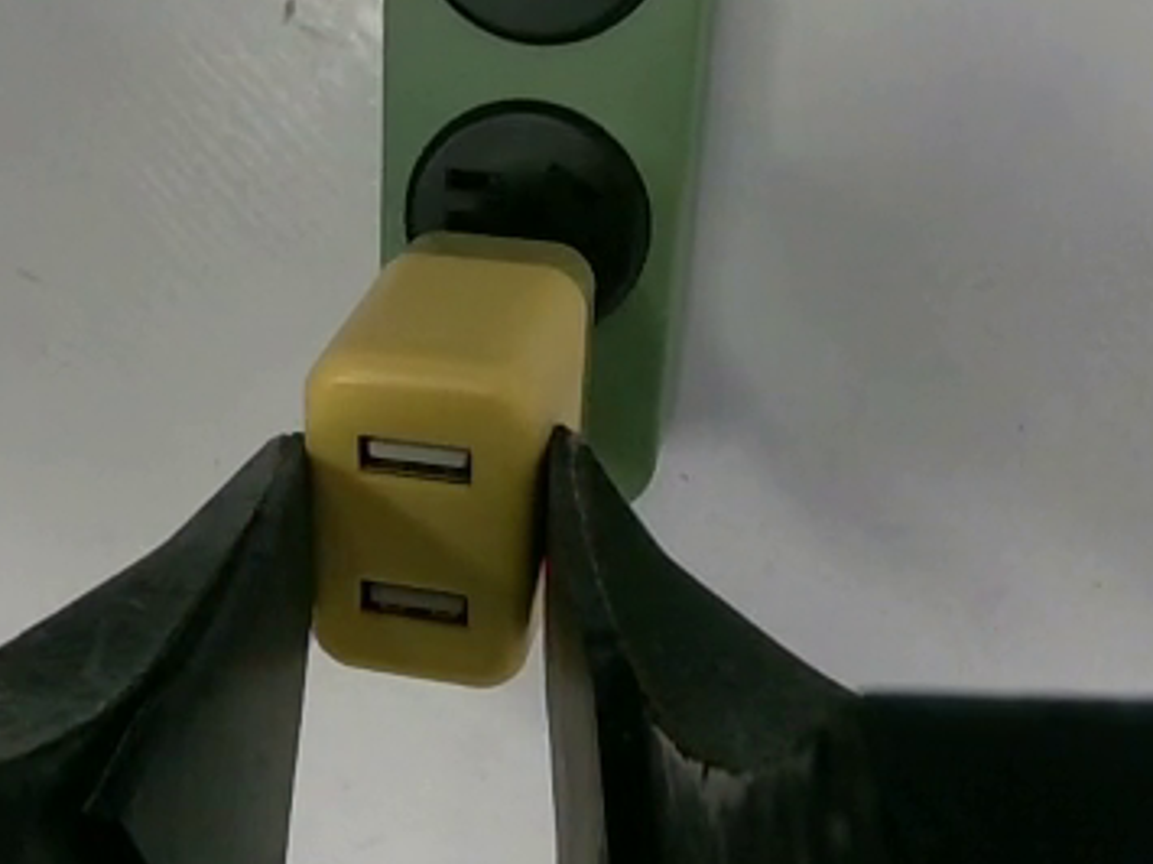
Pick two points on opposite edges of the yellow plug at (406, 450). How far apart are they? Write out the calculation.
Real span ≈ 2.5 cm
Edges: (306, 438), (542, 467)
Apparent span = √((542 - 306)² + (467 - 438)²) = 238 px
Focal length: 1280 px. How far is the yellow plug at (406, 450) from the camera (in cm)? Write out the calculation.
Distance from the camera = focal length · real span / apparent span = 1280 · 2.5 / 238 = 13.4 cm
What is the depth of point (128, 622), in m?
0.090
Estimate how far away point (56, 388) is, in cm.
25.5
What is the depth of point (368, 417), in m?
0.133
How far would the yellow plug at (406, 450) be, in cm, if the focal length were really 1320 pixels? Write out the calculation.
Distance from the camera = focal length · real span / apparent span = 1320 · 2.5 / 238 = 13.9 cm
